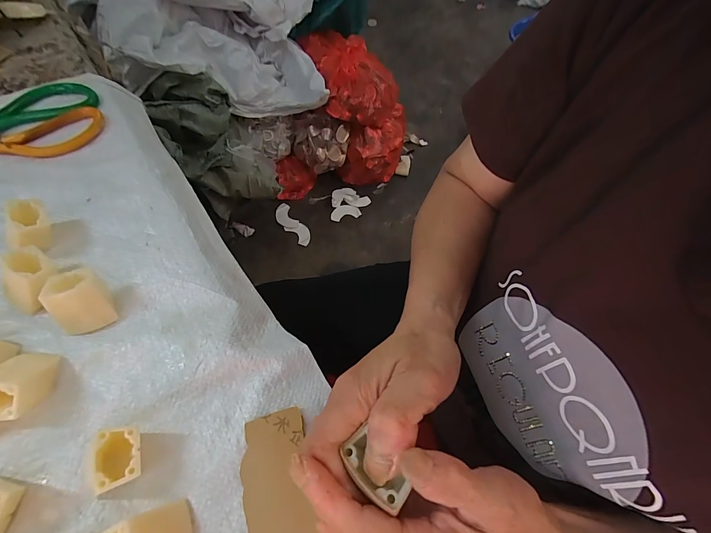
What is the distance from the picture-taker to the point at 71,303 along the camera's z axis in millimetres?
263

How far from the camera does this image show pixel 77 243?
0.31 metres

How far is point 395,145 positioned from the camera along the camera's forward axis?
1.25 metres

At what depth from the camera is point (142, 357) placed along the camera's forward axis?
0.27 m

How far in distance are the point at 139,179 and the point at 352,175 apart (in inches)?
37.64

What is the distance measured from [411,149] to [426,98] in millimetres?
336

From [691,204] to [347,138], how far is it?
1.09m

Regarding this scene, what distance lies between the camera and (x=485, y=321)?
26.8cm

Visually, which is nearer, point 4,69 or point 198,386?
point 198,386

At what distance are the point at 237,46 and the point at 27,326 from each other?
921 mm

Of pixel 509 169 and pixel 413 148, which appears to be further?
pixel 413 148

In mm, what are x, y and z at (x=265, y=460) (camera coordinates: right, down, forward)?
(-63, 136, 241)

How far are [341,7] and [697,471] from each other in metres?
1.37

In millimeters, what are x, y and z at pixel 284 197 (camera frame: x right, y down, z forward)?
(-257, -247, 1242)

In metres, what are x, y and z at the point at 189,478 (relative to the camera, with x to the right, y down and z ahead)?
(-0.114, 0.146, 0.237)

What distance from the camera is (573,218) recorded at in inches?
7.81

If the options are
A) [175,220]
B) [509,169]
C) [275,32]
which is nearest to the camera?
[509,169]

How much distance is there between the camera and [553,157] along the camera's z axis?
21.6 cm

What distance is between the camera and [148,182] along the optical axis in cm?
35.1

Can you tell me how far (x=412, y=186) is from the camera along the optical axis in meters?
1.33

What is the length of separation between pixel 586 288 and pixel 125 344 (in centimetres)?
32.2

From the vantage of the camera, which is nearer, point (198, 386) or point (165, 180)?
point (198, 386)

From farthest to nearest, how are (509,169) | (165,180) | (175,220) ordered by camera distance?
(165,180), (175,220), (509,169)
